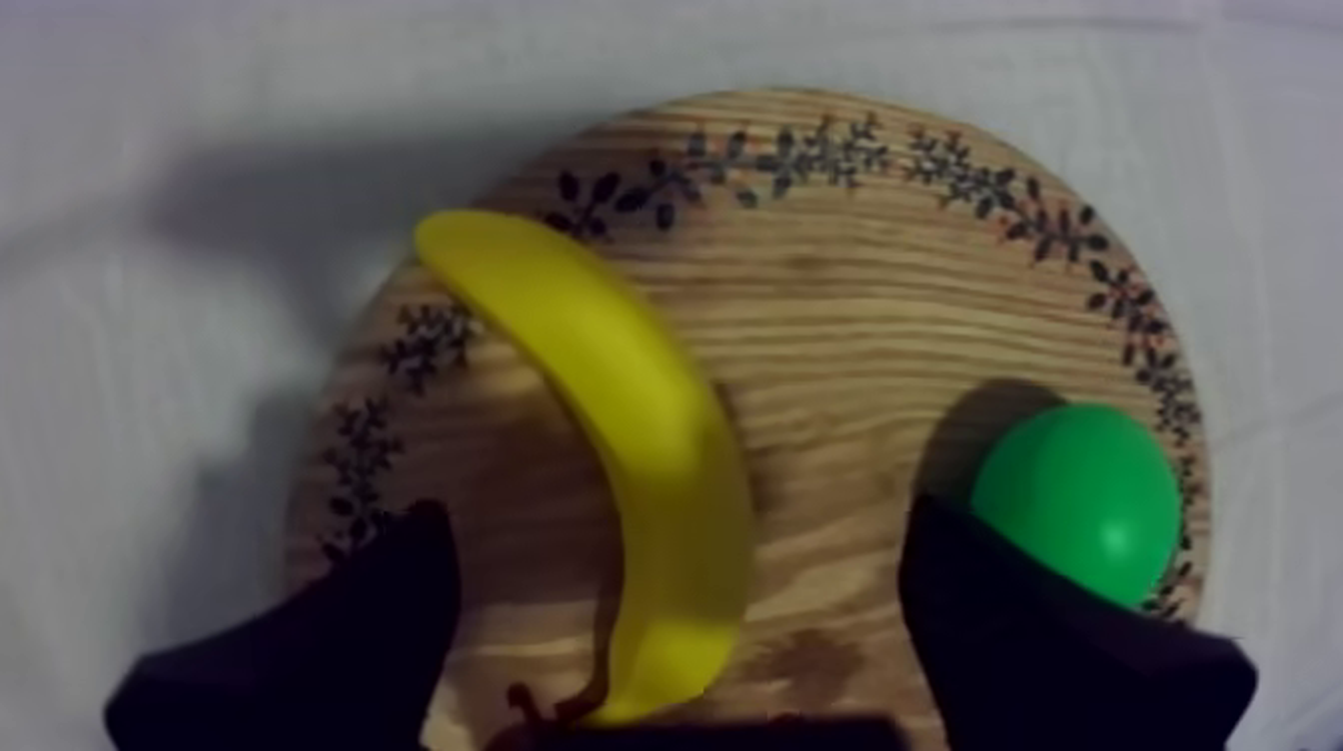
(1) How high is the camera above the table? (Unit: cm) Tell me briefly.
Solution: It's 22.0 centimeters up.
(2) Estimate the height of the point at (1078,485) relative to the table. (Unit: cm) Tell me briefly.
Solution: It's 5.2 centimeters up.
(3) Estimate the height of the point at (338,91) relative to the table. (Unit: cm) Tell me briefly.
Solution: Its height is 0.0 centimeters.
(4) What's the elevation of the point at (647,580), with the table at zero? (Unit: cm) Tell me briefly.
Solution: It's 3.1 centimeters up.
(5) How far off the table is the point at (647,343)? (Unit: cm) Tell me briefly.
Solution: It's 4.2 centimeters up.
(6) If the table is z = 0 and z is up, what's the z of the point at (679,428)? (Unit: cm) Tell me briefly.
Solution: Its height is 4.1 centimeters.
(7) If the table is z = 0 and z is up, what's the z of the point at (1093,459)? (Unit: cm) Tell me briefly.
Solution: Its height is 5.2 centimeters.
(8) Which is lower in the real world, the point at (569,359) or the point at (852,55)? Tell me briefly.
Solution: The point at (852,55) is lower.
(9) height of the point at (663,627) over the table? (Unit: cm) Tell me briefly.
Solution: It's 3.2 centimeters up.
